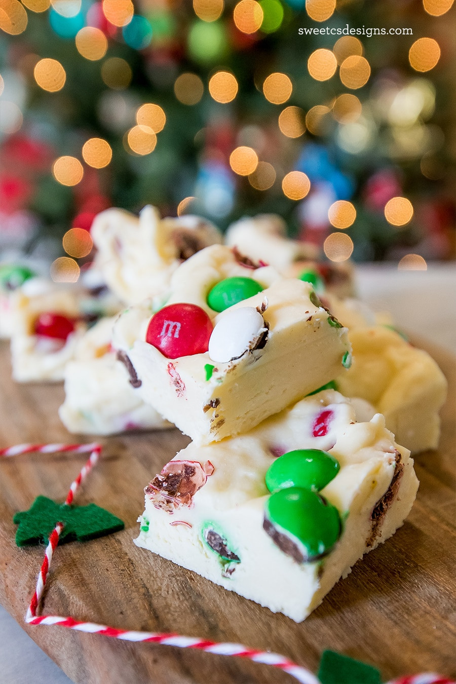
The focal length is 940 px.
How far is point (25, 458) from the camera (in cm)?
21.6
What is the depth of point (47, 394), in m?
0.25
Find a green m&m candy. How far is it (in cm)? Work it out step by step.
Pixel: (301, 523)
Edges: (268, 498), (332, 546)
Size in pixels = sqrt((332 - 268)^2 + (546 - 498)^2) = 80 px
Real size ≈ 1.4 cm
Distance = focal length * real size / size in pixels = 940 * 1.4 / 80 = 16.4 cm
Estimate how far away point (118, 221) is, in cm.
25.0
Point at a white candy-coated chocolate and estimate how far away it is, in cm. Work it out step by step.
Pixel: (236, 334)
Edges: (211, 359), (258, 312)
Size in pixels = sqrt((258 - 211)^2 + (359 - 312)^2) = 66 px
Real size ≈ 1.3 cm
Distance = focal length * real size / size in pixels = 940 * 1.3 / 66 = 18.5 cm
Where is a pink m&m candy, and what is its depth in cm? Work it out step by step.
Pixel: (180, 330)
Edges: (146, 334), (212, 327)
Size in pixels = sqrt((212 - 146)^2 + (334 - 327)^2) = 66 px
Real size ≈ 1.3 cm
Distance = focal length * real size / size in pixels = 940 * 1.3 / 66 = 18.5 cm
